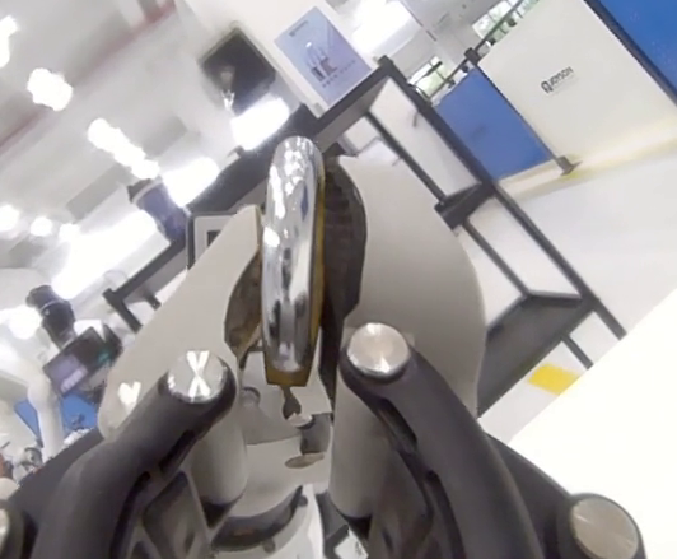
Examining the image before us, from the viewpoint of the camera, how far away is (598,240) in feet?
9.876

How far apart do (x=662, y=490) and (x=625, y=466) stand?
0.175 ft

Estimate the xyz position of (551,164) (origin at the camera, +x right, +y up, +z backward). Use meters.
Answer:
(1.554, 0.839, -4.469)

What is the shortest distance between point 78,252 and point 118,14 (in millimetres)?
2402

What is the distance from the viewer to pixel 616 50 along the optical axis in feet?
10.402

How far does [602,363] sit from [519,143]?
13.743ft

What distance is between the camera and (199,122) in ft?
18.602

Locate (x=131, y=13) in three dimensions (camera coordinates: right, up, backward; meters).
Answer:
(-1.699, 2.179, -4.757)

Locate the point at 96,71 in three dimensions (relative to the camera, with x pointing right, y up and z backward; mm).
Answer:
(-2112, 1800, -5081)

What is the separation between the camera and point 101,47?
494.6 cm

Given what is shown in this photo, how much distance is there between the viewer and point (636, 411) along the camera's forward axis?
0.558 m

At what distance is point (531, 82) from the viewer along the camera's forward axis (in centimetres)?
396.2

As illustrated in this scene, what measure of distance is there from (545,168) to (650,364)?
4163 millimetres

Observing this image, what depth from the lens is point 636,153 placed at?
3.516 m

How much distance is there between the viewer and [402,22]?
604.3cm

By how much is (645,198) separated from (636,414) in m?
2.728

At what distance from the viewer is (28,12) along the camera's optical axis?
13.243 feet
